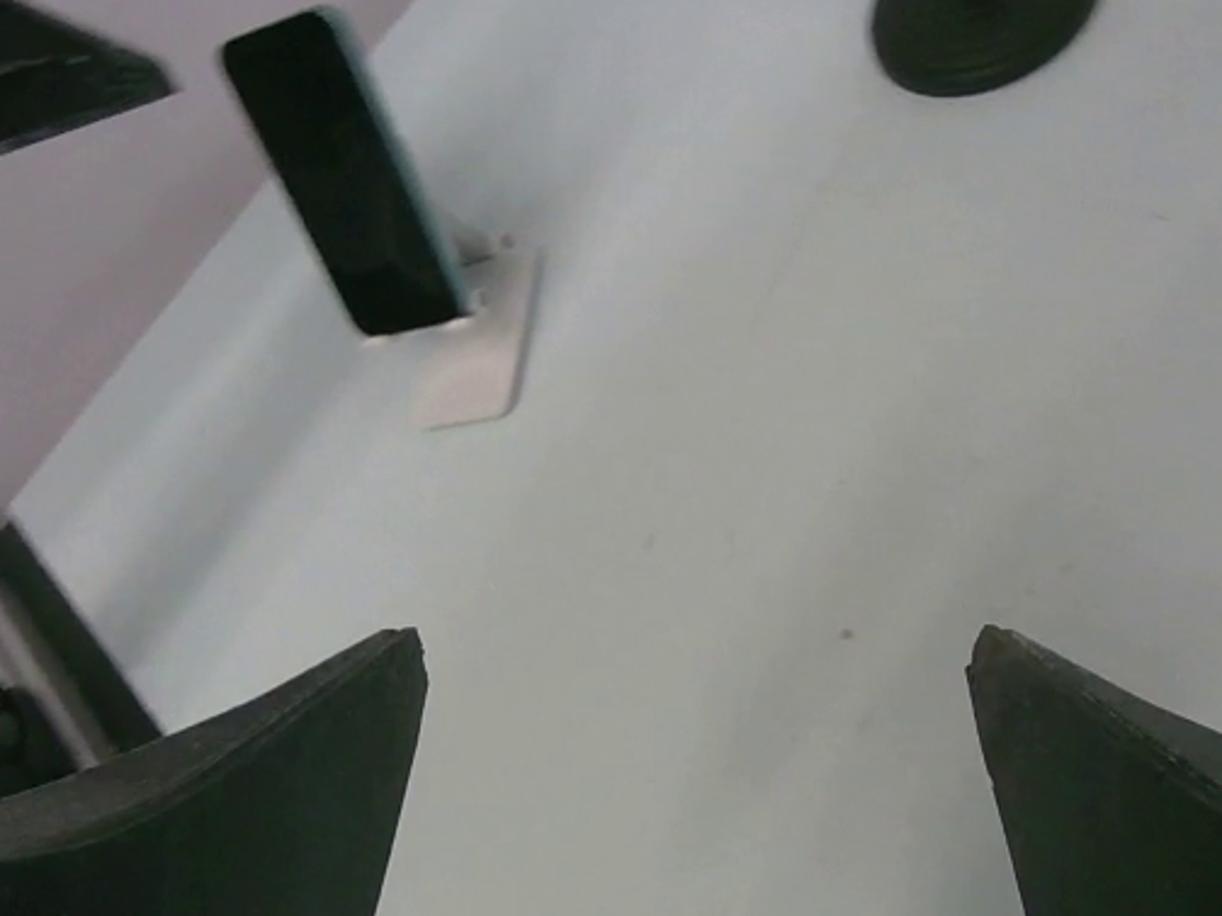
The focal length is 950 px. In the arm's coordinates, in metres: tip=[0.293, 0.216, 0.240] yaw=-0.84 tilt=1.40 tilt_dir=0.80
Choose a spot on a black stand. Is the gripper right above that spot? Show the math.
Black stand: at (970, 20)
Where the gripper would land: (956, 863)
Offset right in the image ≈ 0.064 m
Offset up in the image ≈ 0.377 m
Image right, in the arm's axes = (cos(yaw), sin(yaw)) = (cos(-0.84), sin(-0.84)) = (0.667, -0.745)
Image up, in the arm's axes = (-sin(yaw), cos(yaw)) = (0.745, 0.667)
Move = offset right × image right + offset up × image up = 0.064 × (0.667, -0.745) + 0.377 × (0.745, 0.667) = (0.324, 0.204) m
Target = tip + move = (0.293, 0.216) + (0.324, 0.204) = (0.617, 0.420) m
Distance to move = √(0.324² + 0.204²) = 0.383 m
Lined up (within 0.02 m)? 0.383 ≥ 0.02, so no
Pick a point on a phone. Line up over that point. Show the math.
Phone: at (300, 81)
Where the gripper would land: (956, 863)
Offset right in the image ≈ -0.215 m
Offset up in the image ≈ 0.323 m
Image right, in the arm's axes = (cos(yaw), sin(yaw)) = (cos(-0.84), sin(-0.84)) = (0.667, -0.745)
Image up, in the arm's axes = (-sin(yaw), cos(yaw)) = (0.745, 0.667)
Move = offset right × image right + offset up × image up = -0.215 × (0.667, -0.745) + 0.323 × (0.745, 0.667) = (0.097, 0.376) m
Target = tip + move = (0.293, 0.216) + (0.097, 0.376) = (0.390, 0.592) m
Distance to move = √(0.097² + 0.376²) = 0.388 m
Lined up already (within 0.02 m)? 0.388 ≥ 0.02, so no
